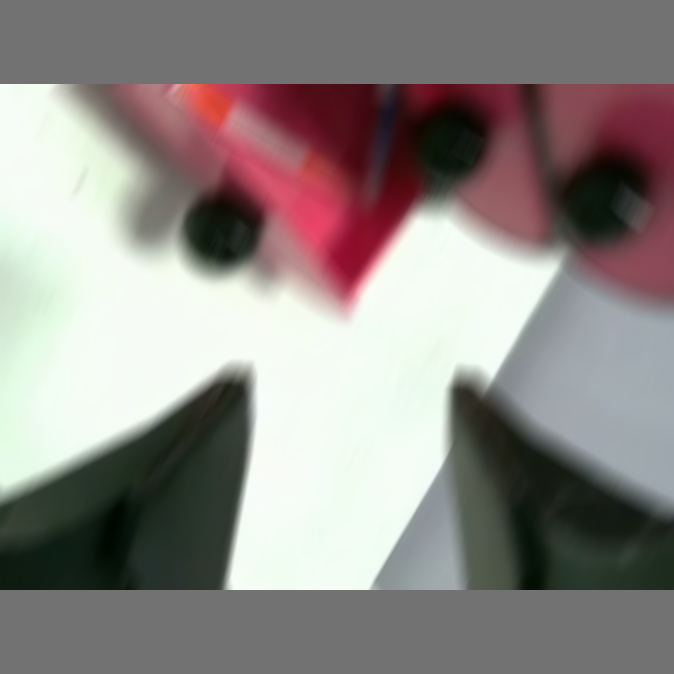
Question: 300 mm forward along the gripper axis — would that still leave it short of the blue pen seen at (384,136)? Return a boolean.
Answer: False

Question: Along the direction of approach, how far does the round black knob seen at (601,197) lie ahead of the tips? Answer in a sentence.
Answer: The along-axis distance from the fingertips to the round black knob seen at (601,197) works out to 82 mm.

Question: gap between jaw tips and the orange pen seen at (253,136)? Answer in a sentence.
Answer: The Euclidean distance from the gripper fingertips to the orange pen seen at (253,136) is 168 mm.

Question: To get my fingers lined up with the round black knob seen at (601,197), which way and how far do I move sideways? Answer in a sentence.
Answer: For the fingers to line up with the round black knob seen at (601,197), the hand should shift 75 mm to the right.

